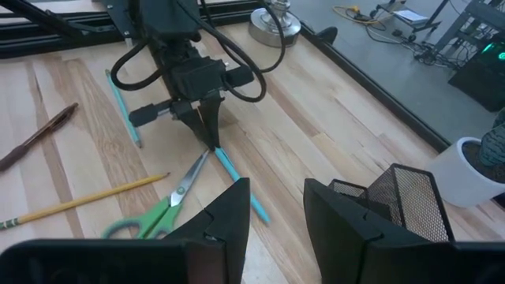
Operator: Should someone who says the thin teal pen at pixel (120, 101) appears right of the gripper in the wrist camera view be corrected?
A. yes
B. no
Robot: A. yes
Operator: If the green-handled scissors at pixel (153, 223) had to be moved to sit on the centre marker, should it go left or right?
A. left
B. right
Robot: B. right
